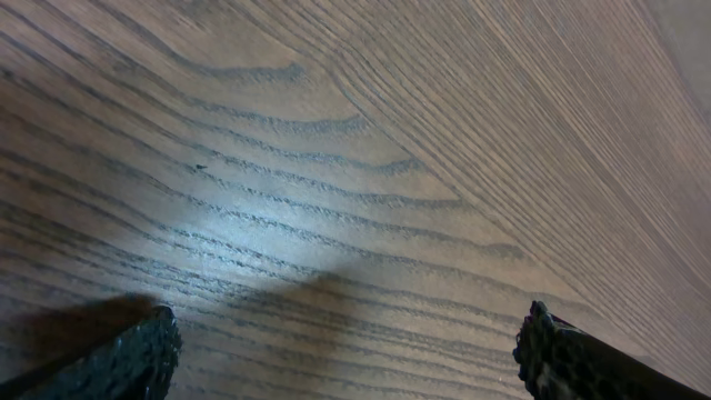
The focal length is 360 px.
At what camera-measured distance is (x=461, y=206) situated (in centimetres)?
16.8

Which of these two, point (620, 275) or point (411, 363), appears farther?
point (620, 275)

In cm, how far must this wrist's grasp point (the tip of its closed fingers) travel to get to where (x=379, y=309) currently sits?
4.8

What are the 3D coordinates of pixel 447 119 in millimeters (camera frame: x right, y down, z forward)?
(41, -38, 165)

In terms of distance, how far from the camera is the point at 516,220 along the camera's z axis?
0.19 meters

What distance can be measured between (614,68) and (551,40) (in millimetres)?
80

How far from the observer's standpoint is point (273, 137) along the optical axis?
0.400ft

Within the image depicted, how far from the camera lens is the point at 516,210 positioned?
0.19 meters

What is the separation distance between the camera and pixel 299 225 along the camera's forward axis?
0.12m

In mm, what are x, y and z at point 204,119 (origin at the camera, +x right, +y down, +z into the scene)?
(-47, -25, 111)

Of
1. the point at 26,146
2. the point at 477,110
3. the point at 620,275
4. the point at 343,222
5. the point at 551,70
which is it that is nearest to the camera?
the point at 26,146

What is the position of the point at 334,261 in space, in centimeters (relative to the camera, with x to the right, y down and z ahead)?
(-0.8, 2.2, 13.2)

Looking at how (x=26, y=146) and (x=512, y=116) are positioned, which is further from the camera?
(x=512, y=116)

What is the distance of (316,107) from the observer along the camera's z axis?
0.13 m

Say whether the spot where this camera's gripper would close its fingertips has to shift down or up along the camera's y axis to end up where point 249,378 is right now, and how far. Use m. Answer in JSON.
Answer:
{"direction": "down", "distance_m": 0.022}

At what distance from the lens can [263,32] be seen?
0.400 feet

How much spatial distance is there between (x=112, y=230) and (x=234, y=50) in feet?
0.22

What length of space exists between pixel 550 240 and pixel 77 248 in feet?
0.70

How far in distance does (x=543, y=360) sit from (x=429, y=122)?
0.10 metres

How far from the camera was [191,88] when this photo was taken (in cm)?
10.9

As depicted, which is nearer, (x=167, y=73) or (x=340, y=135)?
(x=167, y=73)

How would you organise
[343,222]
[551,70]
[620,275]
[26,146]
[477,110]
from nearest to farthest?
1. [26,146]
2. [343,222]
3. [477,110]
4. [551,70]
5. [620,275]

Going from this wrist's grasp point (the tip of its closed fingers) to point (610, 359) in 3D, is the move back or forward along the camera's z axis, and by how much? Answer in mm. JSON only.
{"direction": "back", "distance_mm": 28}

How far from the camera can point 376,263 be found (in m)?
0.14

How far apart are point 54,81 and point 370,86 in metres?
0.10

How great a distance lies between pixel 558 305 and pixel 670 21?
0.28m

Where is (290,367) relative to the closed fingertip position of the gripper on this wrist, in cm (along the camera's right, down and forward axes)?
(-2.1, 2.2, 2.6)
